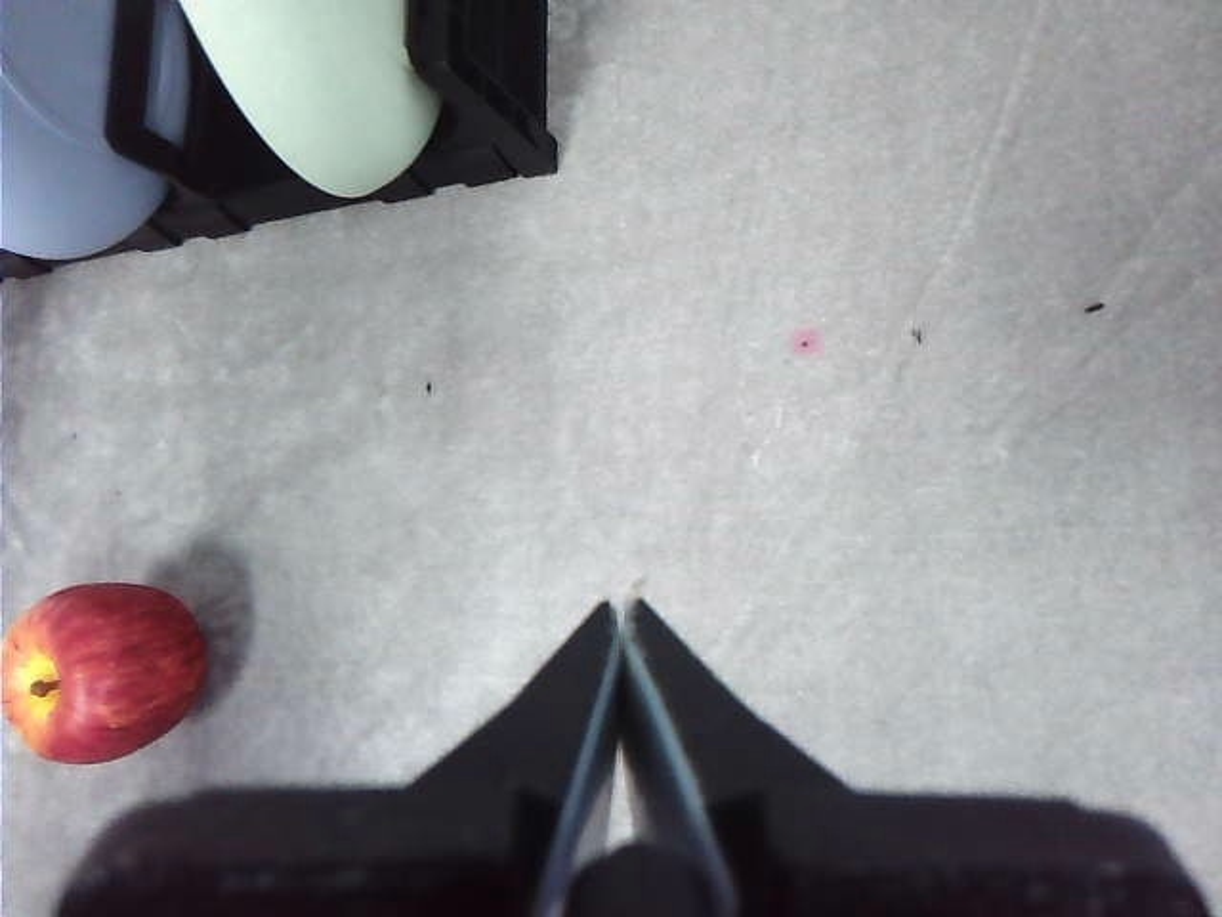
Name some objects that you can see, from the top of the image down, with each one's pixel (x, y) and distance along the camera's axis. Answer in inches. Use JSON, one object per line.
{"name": "black dish rack", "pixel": [485, 60], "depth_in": 12.2}
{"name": "light green plate", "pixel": [333, 86], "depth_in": 10.1}
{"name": "light blue cup", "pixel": [65, 193], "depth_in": 13.3}
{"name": "red apple", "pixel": [94, 673], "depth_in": 13.2}

